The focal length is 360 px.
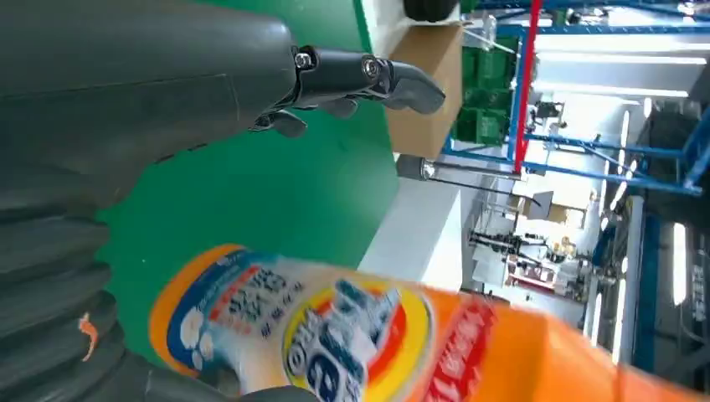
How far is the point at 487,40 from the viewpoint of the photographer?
3.268ft

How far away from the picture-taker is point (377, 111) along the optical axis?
0.732m
